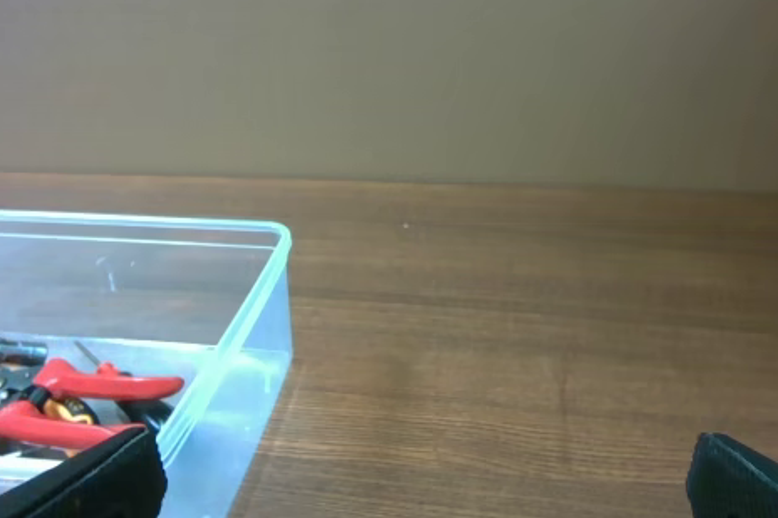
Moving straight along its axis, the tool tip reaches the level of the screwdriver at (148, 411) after 16 cm.
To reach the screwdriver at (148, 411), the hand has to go left.
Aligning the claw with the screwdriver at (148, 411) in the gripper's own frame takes 15 cm to the left and 13 cm down.
